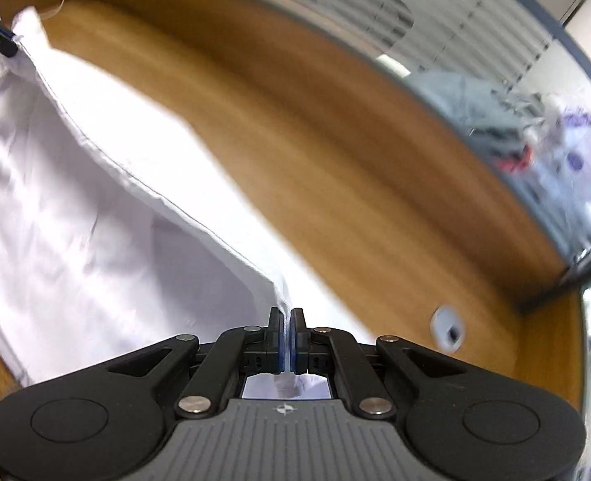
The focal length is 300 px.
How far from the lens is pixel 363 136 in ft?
1.33

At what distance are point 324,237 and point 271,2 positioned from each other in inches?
13.98

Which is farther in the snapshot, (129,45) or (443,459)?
(129,45)

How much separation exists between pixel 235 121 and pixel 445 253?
350 mm

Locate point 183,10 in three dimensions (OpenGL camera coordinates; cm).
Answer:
(-19.7, 41.5, -40.2)

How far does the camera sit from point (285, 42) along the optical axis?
1.244ft

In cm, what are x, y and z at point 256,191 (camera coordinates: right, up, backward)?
(-4.3, 5.3, -32.8)

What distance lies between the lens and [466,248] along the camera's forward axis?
424 mm

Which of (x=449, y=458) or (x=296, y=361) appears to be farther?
(x=296, y=361)

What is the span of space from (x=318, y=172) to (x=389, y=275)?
15.6cm

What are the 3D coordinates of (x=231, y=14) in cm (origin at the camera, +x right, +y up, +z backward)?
(-9.9, 36.4, -38.2)

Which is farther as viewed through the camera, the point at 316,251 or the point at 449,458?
the point at 316,251

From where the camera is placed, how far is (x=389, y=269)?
0.35m

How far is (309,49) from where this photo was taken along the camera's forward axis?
37.1cm

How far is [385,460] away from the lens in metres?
0.04

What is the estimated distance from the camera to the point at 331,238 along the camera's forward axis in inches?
13.25

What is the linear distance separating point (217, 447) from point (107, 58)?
0.51 m

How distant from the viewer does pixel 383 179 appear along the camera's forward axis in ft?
1.40

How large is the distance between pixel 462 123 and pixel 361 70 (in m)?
0.15

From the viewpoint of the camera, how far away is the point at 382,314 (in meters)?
0.32

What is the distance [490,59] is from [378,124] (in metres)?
0.21

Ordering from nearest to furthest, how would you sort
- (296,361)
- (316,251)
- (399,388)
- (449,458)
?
(449,458) → (399,388) → (296,361) → (316,251)

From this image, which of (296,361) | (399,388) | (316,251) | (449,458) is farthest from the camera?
(316,251)
